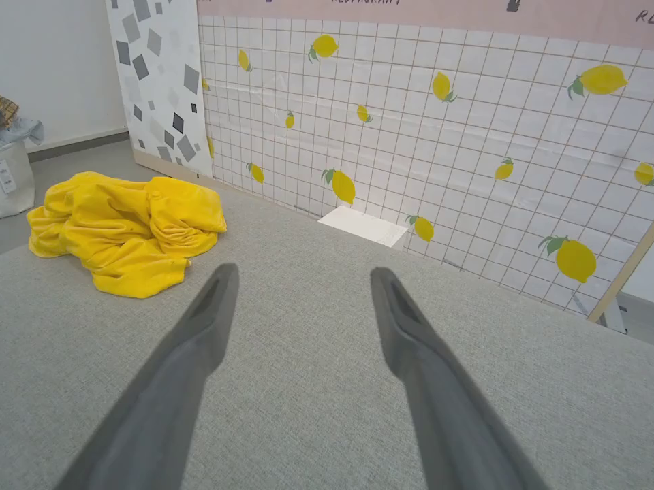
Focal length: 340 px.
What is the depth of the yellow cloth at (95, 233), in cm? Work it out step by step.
Real size ≈ 21.5 cm
Edge pixels: (31, 229), (216, 241)
Apparent size = sqrt((216 - 31)^2 + (241 - 229)^2) = 185 px
Depth = focal length * real size / apparent size = 340 * 21.5 / 185 = 39.5 cm
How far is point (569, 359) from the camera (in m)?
0.288
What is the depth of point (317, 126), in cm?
96.0
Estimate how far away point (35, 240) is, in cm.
38.9
